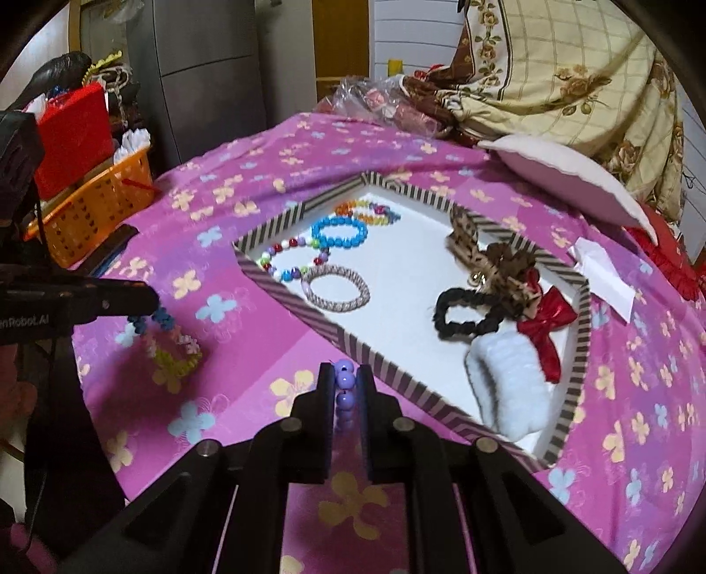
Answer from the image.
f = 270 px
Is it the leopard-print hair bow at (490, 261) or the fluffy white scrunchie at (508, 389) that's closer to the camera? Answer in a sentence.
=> From the camera's viewpoint, the closer of the leopard-print hair bow at (490, 261) and the fluffy white scrunchie at (508, 389) is the fluffy white scrunchie.
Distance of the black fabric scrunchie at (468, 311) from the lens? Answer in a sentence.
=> The black fabric scrunchie at (468, 311) sits 23.4 centimetres from the camera.
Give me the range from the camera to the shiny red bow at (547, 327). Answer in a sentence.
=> From the lens, the shiny red bow at (547, 327) is about 19.6 centimetres away.
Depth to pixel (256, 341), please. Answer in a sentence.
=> From where the picture was taken, pixel (256, 341) is about 22.4 centimetres away.
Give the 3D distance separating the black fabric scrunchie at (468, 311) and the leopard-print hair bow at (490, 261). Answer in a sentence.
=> The vector from the black fabric scrunchie at (468, 311) to the leopard-print hair bow at (490, 261) has a length of 6.7 centimetres.
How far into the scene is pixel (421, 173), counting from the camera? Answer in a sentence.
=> The depth of pixel (421, 173) is 44.0 centimetres.
